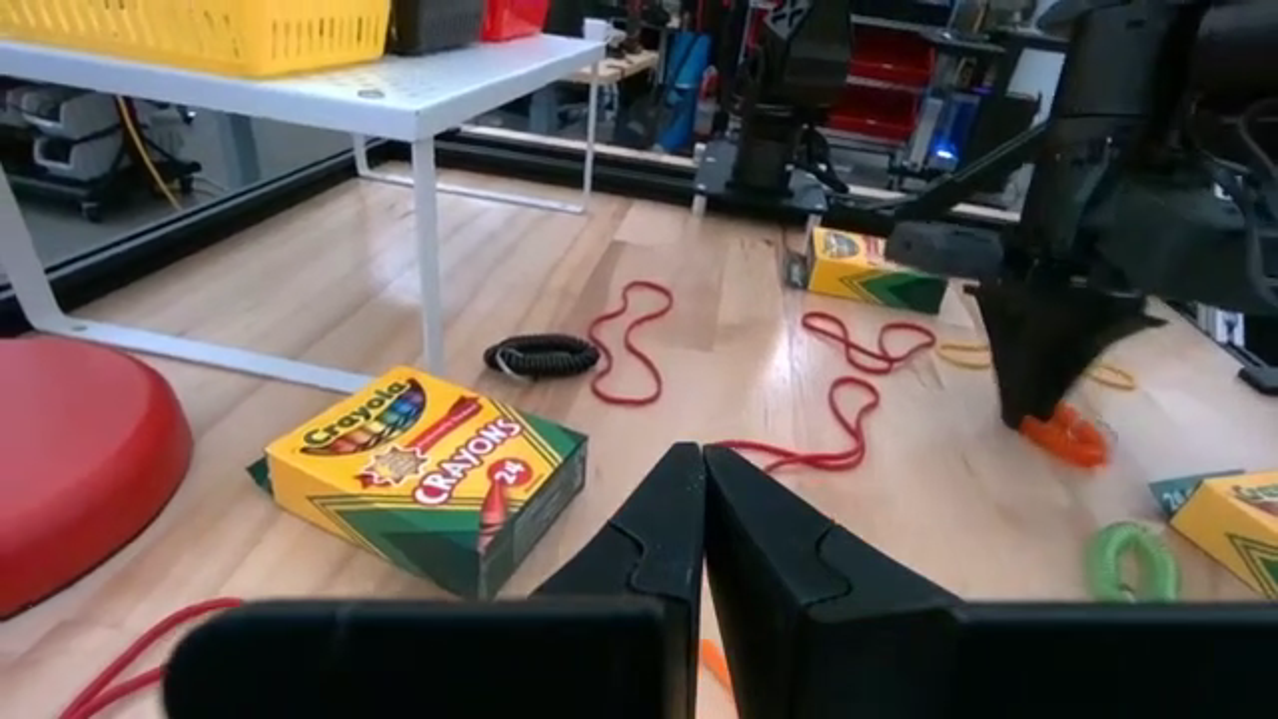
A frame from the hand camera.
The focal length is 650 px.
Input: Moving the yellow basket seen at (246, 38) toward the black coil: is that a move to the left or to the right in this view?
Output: Right.
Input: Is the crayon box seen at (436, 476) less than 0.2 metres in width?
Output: Yes.
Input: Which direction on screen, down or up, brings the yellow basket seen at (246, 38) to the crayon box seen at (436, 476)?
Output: Down.
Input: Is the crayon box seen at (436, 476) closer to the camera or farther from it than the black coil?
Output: Closer.
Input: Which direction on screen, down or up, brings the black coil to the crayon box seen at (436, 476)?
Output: Down.
